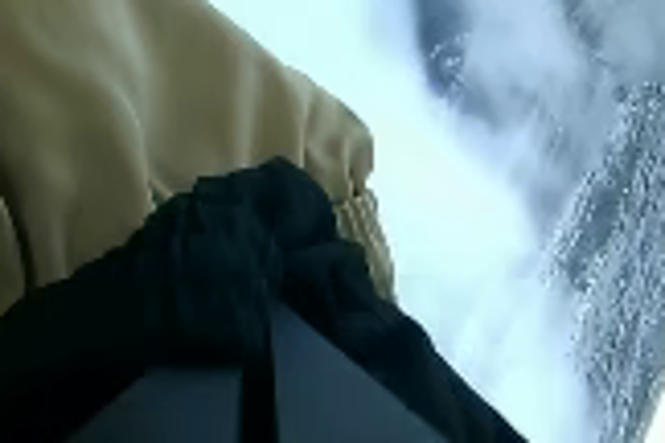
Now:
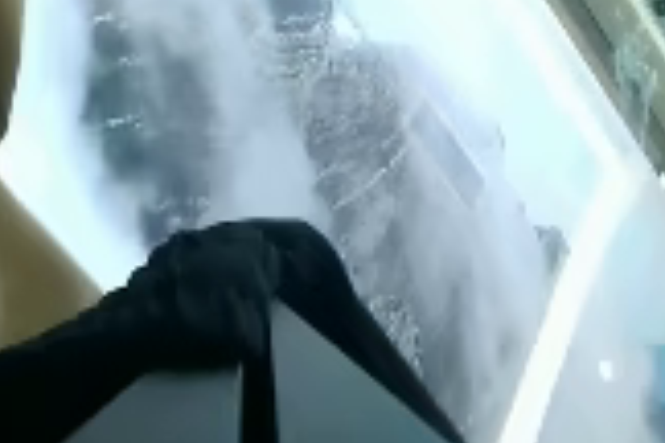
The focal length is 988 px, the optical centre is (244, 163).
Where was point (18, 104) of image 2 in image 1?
out of view
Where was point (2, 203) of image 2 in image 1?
out of view
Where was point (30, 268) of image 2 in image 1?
[187, 35]
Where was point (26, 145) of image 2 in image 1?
out of view
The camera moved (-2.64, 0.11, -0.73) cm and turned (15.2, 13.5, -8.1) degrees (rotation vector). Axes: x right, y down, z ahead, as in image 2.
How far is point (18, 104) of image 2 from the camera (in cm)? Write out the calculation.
Match in image 1: out of view, so can't triangulate
Depth ≈ 34.9 cm
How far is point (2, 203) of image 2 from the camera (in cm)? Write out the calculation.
Match in image 1: out of view, so can't triangulate
Depth ≈ 33.6 cm
